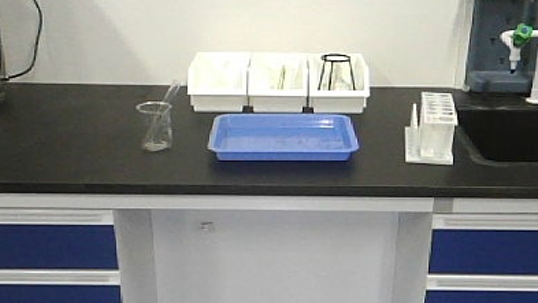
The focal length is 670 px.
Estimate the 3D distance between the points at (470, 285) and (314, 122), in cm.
53.7
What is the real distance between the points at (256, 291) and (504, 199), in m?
0.762
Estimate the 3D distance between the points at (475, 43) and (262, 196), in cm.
93.2
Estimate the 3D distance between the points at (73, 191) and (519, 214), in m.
0.919
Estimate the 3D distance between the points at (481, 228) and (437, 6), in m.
0.798
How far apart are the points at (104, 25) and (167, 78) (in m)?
0.235
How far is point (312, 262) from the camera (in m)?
1.821
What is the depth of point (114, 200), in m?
1.396
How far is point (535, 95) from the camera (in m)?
1.861
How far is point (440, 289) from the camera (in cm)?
146.1
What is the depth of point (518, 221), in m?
1.401
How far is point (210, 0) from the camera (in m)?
1.933
